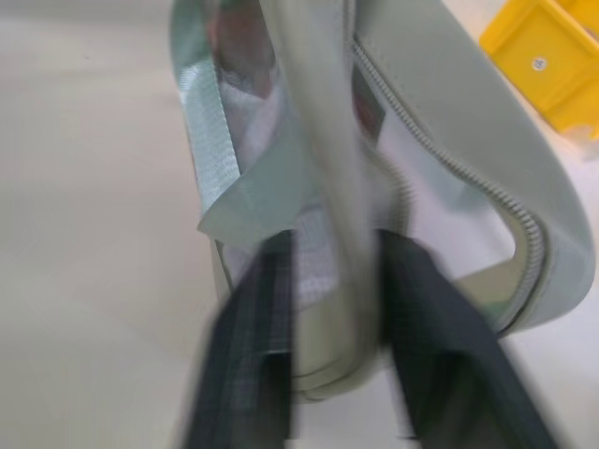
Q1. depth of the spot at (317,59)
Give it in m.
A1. 0.082

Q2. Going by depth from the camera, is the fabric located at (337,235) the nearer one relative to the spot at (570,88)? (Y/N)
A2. Y

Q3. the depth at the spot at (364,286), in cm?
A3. 7.7

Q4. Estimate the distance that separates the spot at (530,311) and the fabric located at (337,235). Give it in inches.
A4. 1.9

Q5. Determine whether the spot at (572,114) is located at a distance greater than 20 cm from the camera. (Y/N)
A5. Y

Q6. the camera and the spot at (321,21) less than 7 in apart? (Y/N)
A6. Y

